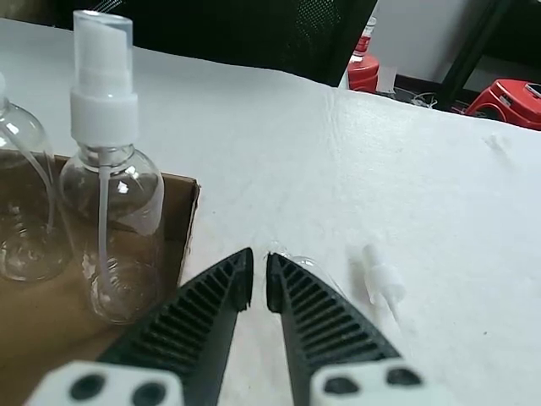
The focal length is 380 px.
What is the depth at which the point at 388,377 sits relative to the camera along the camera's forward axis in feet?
0.243

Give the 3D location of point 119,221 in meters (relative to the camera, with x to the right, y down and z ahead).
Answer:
(-0.069, 0.008, 0.167)

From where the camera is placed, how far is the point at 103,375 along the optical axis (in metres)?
0.072

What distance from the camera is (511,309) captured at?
0.922 ft

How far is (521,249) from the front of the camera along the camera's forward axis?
0.333 meters

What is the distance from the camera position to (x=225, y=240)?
0.267 m

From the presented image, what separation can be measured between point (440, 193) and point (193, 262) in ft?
0.799

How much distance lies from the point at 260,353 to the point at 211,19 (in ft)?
1.660

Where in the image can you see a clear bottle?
[310, 266]

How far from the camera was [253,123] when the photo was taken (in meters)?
0.368

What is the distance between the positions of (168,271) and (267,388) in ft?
0.308

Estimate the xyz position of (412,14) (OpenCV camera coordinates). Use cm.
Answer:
(69.0, -96.0, 194.7)

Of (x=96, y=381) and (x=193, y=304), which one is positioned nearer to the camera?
(x=96, y=381)

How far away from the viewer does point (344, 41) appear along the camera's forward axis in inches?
22.17

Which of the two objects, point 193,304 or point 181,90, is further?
point 181,90

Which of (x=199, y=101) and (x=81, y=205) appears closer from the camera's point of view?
(x=81, y=205)

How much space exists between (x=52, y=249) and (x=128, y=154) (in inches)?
4.57

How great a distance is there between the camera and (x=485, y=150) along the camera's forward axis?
441mm
